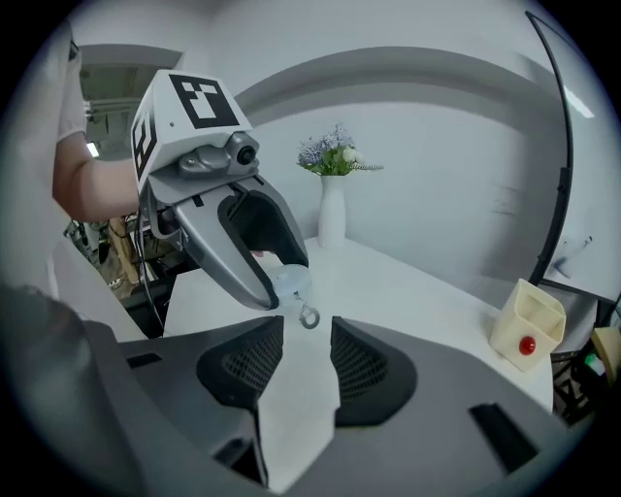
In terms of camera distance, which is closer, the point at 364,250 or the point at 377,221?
the point at 364,250

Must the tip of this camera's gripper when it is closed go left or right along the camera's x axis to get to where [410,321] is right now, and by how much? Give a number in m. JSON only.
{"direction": "right", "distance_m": 0.186}

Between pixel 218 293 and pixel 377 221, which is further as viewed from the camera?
pixel 377 221

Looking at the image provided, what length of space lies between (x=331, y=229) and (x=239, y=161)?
0.39 metres

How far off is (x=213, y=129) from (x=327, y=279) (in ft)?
1.10

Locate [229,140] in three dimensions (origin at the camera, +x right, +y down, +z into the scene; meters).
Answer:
(-0.071, -0.090, 0.097)

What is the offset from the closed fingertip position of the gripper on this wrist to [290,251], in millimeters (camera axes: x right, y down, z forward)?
(-15, -48, 39)

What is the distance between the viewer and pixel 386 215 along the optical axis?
1.986 ft

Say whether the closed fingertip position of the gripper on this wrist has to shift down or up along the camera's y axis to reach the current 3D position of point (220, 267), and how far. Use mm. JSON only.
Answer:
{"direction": "up", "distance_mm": 40}

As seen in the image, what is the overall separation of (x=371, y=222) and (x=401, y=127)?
429 millimetres

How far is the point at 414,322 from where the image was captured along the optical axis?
0.713 ft

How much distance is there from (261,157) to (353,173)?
54.9 cm

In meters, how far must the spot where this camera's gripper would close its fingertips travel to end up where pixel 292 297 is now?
0.02

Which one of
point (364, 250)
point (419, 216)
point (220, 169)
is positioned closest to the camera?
point (220, 169)

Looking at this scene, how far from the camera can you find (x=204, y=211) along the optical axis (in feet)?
0.29

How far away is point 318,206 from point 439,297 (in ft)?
2.04

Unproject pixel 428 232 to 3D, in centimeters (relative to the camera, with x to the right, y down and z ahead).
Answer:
(50.6, -6.4, 54.3)

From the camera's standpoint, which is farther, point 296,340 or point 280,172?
point 280,172

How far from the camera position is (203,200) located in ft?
0.30

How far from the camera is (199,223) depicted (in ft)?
0.28

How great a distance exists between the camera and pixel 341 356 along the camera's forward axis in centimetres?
9.1

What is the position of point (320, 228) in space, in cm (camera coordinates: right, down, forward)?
(2.7, -6.4, 50.1)

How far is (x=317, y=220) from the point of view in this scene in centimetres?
76.6

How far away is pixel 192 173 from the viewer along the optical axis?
8.0cm

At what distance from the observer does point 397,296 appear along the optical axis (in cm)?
28.2

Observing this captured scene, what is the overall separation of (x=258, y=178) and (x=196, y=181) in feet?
0.22

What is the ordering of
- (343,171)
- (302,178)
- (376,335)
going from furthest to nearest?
(302,178), (343,171), (376,335)
